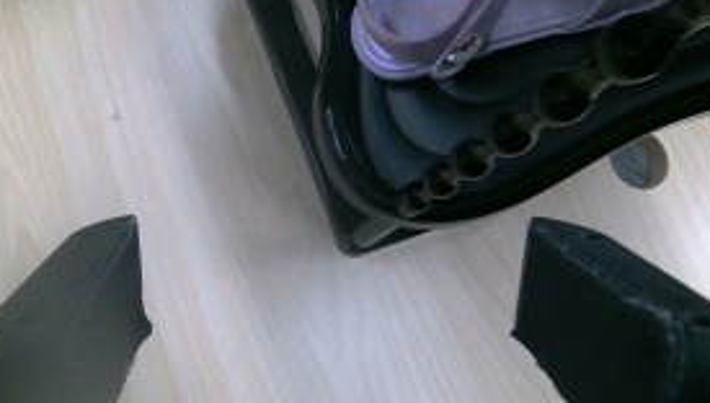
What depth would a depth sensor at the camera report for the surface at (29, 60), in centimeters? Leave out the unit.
36.3
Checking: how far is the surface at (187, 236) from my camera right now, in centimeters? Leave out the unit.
36.0
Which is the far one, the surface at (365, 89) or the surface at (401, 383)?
surface at (401, 383)
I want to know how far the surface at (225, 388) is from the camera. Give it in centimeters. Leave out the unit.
34.3
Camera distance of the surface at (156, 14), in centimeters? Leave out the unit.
39.4
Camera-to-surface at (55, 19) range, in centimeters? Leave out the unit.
37.5
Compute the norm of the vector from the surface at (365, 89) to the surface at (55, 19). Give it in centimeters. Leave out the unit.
23.9
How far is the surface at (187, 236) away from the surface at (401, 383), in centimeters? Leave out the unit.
17.0
